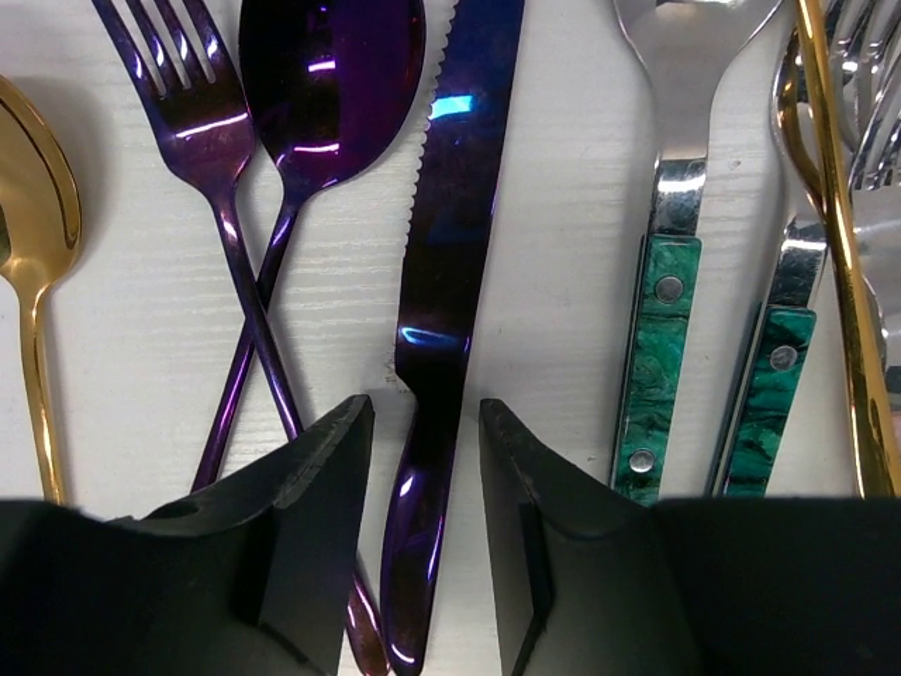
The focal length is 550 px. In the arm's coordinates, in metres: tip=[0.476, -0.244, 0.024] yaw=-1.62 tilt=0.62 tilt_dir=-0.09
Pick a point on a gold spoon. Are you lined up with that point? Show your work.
Gold spoon: at (35, 211)
Going straight down, the gripper lands at: (424, 409)
Gap right in the picture ~ -0.088 m
Gap up in the picture ~ 0.052 m
Picture right, in the arm's axes = (cos(yaw), sin(yaw)) = (cos(-1.62), sin(-1.62)) = (-0.049, -0.999)
Picture up, in the arm's axes = (-sin(yaw), cos(yaw)) = (0.999, -0.049)
Move = gap right * picture right + gap up * picture up = -0.088 * (-0.049, -0.999) + 0.052 * (0.999, -0.049) = (0.056, 0.085) m
Target = tip + move = (0.476, -0.244) + (0.056, 0.085) = (0.532, -0.159) m
Distance to move = sqrt(0.056**2 + 0.085**2) = 0.102 m
Lined up (within 0.02 m)? 0.102 >= 0.02, so no
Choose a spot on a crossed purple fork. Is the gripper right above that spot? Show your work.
Crossed purple fork: at (197, 127)
Going straight down, the gripper lands at: (424, 409)
Gap right in the picture ~ -0.052 m
Gap up in the picture ~ 0.071 m
Picture right, in the arm's axes = (cos(yaw), sin(yaw)) = (cos(-1.62), sin(-1.62)) = (-0.049, -0.999)
Picture up, in the arm's axes = (-sin(yaw), cos(yaw)) = (0.999, -0.049)
Move = gap right * picture right + gap up * picture up = -0.052 * (-0.049, -0.999) + 0.071 * (0.999, -0.049) = (0.073, 0.048) m
Target = tip + move = (0.476, -0.244) + (0.073, 0.048) = (0.549, -0.196) m
Distance to move = sqrt(0.073**2 + 0.048**2) = 0.087 m
Lined up (within 0.02 m)? 0.087 >= 0.02, so no
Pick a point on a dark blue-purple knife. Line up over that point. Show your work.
Dark blue-purple knife: at (448, 254)
Going straight down, the gripper lands at: (424, 409)
Gap right in the picture ~ 0.005 m
Gap up in the picture ~ 0.042 m
Picture right, in the arm's axes = (cos(yaw), sin(yaw)) = (cos(-1.62), sin(-1.62)) = (-0.049, -0.999)
Picture up, in the arm's axes = (-sin(yaw), cos(yaw)) = (0.999, -0.049)
Move = gap right * picture right + gap up * picture up = 0.005 * (-0.049, -0.999) + 0.042 * (0.999, -0.049) = (0.042, -0.007) m
Target = tip + move = (0.476, -0.244) + (0.042, -0.007) = (0.518, -0.251) m
Distance to move = sqrt(0.042**2 + (-0.007)**2) = 0.043 m
Lined up before the move (within 0.02 m)? 0.043 >= 0.02, so no
